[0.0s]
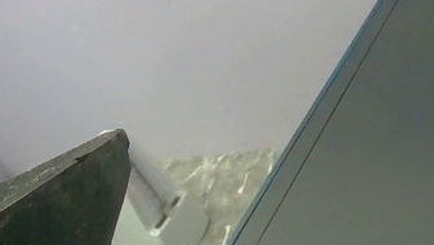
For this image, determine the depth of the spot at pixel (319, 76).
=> 81.0 cm.
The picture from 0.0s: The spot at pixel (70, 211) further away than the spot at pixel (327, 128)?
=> No.
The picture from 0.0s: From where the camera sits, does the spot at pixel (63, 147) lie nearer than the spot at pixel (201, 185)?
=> No.
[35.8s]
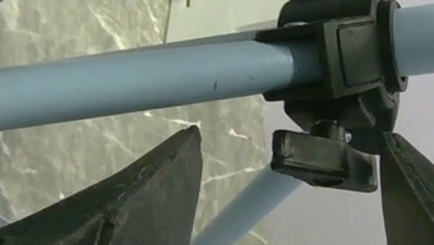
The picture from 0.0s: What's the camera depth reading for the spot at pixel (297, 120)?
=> 87.6 cm.
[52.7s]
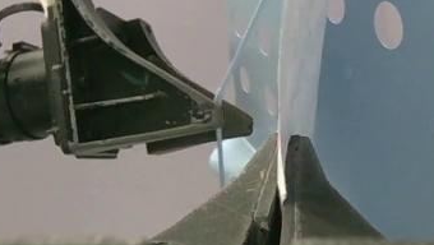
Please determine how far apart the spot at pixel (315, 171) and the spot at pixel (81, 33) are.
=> 24.8 cm.
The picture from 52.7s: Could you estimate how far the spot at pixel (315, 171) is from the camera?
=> 11.4 cm.
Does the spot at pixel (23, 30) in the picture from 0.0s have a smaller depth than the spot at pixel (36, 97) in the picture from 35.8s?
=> No.
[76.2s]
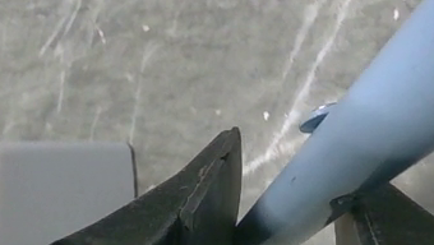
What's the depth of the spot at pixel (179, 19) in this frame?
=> 26.1 cm.
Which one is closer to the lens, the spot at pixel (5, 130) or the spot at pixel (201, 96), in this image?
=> The spot at pixel (201, 96).
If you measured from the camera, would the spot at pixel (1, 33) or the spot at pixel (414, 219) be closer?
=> The spot at pixel (414, 219).
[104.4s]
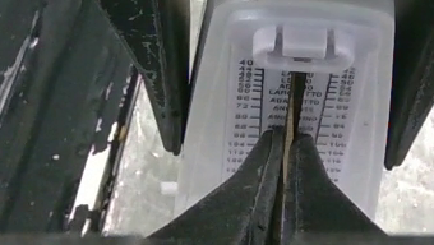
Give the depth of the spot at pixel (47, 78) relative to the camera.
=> 32.8 cm.
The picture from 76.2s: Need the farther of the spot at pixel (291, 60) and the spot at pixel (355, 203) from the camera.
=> The spot at pixel (291, 60).
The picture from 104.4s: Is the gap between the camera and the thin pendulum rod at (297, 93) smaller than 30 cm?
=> Yes.
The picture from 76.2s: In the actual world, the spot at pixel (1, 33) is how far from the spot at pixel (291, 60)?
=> 17.2 cm.
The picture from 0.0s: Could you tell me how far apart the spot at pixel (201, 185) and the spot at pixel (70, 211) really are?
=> 80.1 cm.
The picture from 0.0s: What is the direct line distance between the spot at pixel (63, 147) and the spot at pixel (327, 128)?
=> 77.7 cm.
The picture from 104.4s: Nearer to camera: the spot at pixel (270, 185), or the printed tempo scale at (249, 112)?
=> The spot at pixel (270, 185).
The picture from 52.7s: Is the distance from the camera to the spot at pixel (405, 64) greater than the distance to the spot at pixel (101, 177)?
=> No.
